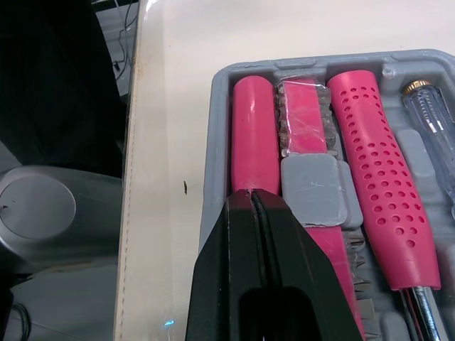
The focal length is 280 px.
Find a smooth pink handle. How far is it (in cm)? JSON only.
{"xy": [254, 160], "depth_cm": 11.6}
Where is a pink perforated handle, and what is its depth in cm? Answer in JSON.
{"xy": [395, 220], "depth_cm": 9.9}
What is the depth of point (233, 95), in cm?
14.2
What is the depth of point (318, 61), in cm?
14.1
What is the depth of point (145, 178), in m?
0.145
